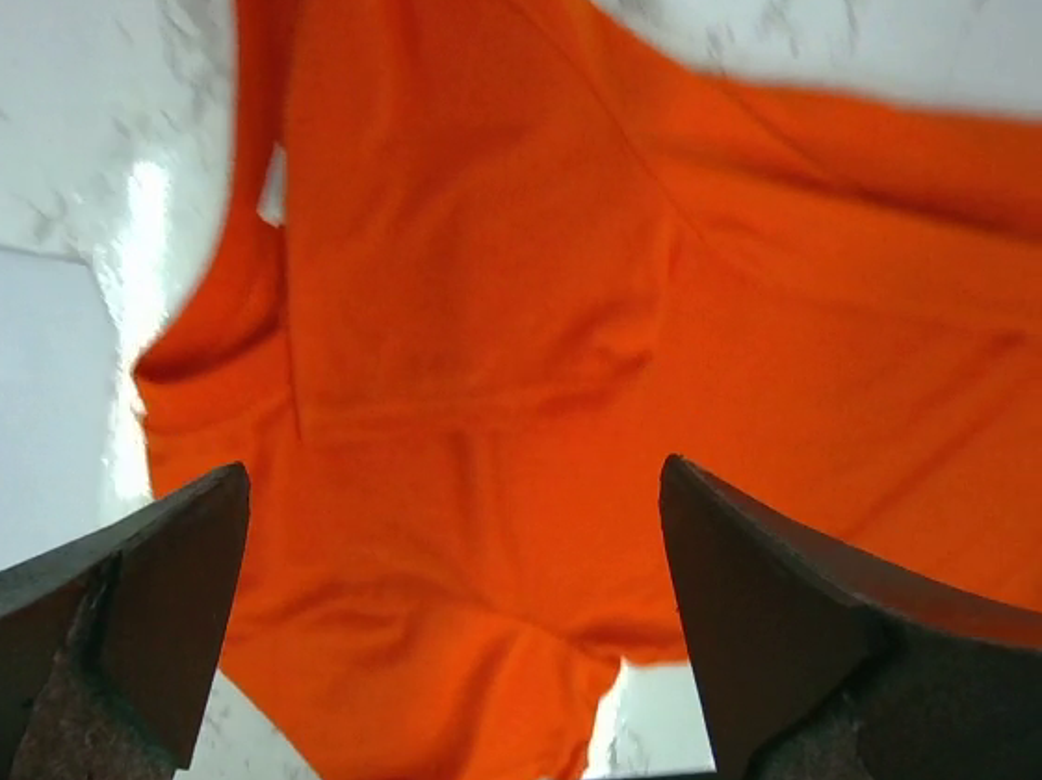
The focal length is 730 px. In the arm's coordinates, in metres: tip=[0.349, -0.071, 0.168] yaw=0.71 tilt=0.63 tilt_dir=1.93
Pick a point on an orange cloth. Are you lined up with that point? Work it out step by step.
Orange cloth: pixel (571, 259)
Spot straight below the gripper: (366, 330)
Gap right in the picture ≈ 0.087 m
Gap up in the picture ≈ 0.024 m
Picture right, in the arm's axes = (cos(yaw), sin(yaw)) = (cos(0.71), sin(0.71)) = (0.758, 0.652)
Picture up, in the arm's axes = (-sin(yaw), cos(yaw)) = (-0.652, 0.758)
Move = gap right * picture right + gap up * picture up = 0.087 * (0.758, 0.652) + 0.024 * (-0.652, 0.758) = (0.050, 0.075) m
New position = tip + move = (0.349, -0.071) + (0.050, 0.075) = (0.399, 0.004) m
Length of the move = sqrt(0.050^2 + 0.075^2) = 0.090 m
Lined up (within 0.02 m)? 0.090 >= 0.02, so no
